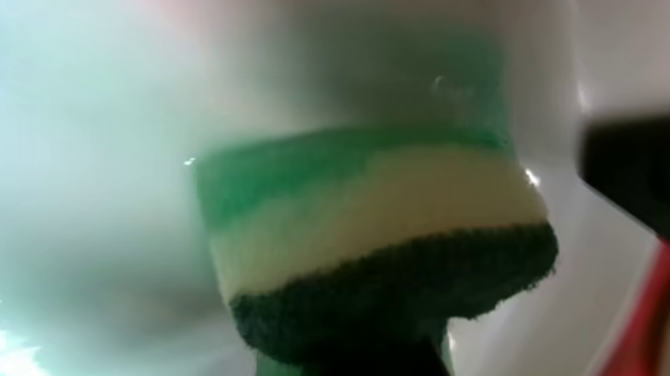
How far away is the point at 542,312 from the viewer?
135mm

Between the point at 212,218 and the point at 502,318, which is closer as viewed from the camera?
the point at 212,218

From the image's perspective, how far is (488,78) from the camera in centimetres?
9.6

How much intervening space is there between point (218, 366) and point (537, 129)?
0.09 m

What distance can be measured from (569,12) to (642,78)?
0.03 metres

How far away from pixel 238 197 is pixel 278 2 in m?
0.03

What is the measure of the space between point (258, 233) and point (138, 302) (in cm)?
2.3

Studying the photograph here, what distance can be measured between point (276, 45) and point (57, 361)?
0.06m

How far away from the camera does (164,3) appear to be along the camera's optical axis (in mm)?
70

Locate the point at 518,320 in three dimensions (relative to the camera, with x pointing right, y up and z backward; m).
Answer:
(0.053, -0.038, -0.134)

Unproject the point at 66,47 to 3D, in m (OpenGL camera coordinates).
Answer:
(-0.036, 0.019, -0.069)

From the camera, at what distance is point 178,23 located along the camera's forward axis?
71 mm

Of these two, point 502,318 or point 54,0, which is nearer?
point 54,0

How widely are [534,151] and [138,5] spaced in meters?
0.09

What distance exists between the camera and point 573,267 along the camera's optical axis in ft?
0.44

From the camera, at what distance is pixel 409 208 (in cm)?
8.6

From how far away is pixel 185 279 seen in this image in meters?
0.09

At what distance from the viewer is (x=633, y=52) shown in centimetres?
11.2

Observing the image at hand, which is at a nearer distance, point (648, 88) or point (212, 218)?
point (212, 218)

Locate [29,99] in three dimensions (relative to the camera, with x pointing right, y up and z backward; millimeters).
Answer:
(-41, 12, -70)

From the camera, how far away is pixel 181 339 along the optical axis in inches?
3.67

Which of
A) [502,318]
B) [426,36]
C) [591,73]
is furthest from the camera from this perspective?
[502,318]

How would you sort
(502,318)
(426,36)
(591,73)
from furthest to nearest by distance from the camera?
(502,318)
(591,73)
(426,36)
